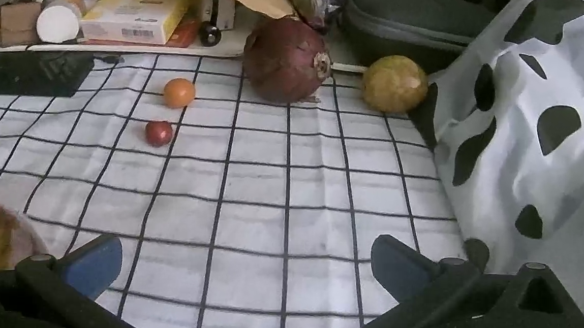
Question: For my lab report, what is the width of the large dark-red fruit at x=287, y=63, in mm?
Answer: 75mm

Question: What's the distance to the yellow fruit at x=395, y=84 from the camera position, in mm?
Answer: 321mm

